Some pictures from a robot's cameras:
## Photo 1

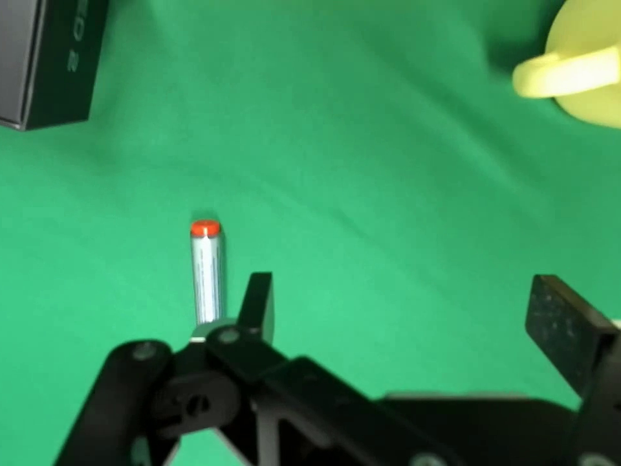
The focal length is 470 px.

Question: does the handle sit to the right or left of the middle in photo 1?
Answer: Right.

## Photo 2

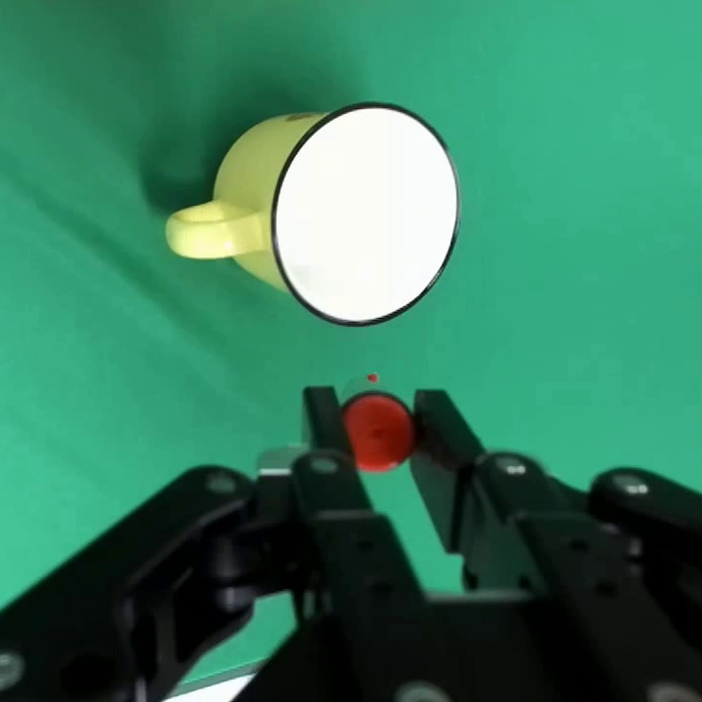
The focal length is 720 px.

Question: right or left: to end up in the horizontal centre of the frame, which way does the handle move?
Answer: Right.

